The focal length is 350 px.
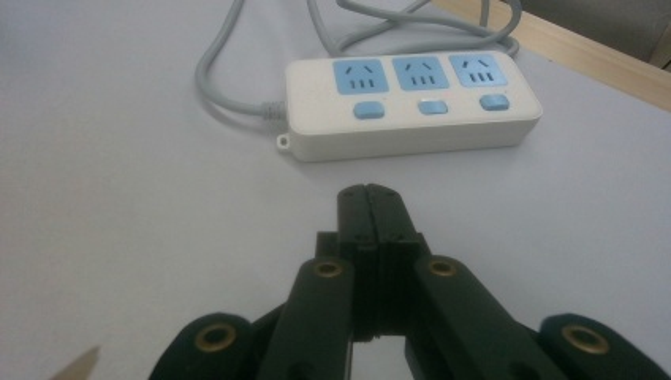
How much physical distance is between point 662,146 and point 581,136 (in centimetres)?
5.8

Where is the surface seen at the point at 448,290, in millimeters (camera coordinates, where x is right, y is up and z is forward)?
(21, -19, 64)

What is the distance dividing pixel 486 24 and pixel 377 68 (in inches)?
6.72

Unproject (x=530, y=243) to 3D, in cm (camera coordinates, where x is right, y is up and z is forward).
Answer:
(11.7, -3.2, 20.5)

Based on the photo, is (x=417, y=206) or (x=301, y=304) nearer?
(x=301, y=304)

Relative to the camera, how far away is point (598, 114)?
10.49 inches

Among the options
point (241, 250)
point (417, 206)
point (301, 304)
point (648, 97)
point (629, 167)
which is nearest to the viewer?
point (301, 304)

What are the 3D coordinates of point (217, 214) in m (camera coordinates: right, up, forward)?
(-0.071, -0.015, 0.207)

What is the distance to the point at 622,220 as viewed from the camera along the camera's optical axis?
0.216 metres

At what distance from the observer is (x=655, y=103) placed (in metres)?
0.310

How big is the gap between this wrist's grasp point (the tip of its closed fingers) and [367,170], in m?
0.119

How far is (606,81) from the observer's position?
32.4 centimetres

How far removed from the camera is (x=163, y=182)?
8.55 inches

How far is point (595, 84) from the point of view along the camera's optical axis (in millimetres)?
286

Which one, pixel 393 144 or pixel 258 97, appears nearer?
pixel 393 144

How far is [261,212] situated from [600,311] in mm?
197

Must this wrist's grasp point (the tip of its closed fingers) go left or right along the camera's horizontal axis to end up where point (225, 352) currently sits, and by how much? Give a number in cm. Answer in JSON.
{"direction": "left", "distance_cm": 2.6}

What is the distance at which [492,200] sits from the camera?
0.220 metres

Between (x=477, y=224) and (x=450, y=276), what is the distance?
156 millimetres

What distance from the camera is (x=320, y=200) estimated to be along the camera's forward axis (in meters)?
0.215

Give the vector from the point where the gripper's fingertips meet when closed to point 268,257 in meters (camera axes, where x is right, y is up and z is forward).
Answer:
(-0.046, -0.031, 0.081)

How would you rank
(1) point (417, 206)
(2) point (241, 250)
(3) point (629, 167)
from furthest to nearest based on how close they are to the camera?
(3) point (629, 167), (1) point (417, 206), (2) point (241, 250)

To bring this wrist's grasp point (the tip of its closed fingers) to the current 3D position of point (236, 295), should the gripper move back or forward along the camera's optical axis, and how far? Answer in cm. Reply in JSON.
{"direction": "forward", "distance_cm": 7.0}

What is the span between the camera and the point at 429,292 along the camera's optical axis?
2.51 inches

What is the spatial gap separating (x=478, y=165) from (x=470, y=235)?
0.055 m

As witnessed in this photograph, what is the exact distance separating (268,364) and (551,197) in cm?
23.2

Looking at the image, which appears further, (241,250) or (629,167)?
(629,167)
